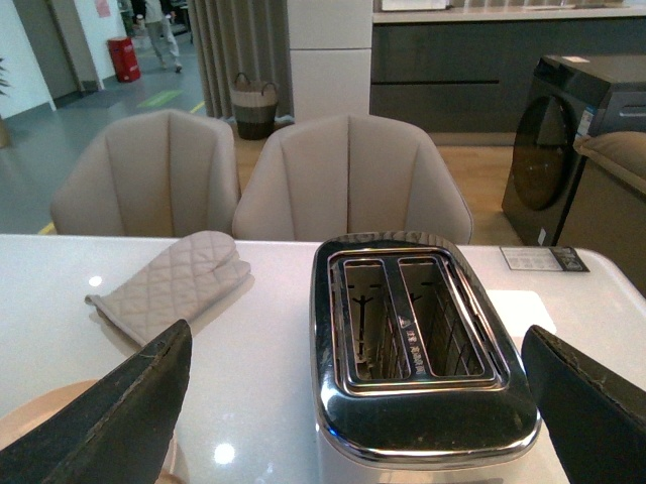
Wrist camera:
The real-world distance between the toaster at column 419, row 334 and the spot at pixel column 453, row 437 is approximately 8.4 centimeters.
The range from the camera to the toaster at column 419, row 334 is 30.9 centimeters.
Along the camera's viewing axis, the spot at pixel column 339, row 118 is 88.7 centimeters out.
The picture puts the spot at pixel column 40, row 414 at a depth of 44.5 centimeters.
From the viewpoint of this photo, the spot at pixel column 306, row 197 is 89.0 centimeters away.
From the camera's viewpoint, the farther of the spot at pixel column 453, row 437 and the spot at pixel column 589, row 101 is the spot at pixel column 589, row 101.
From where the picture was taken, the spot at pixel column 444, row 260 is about 39.5 centimeters away.
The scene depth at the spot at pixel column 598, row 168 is 146.6 centimeters.
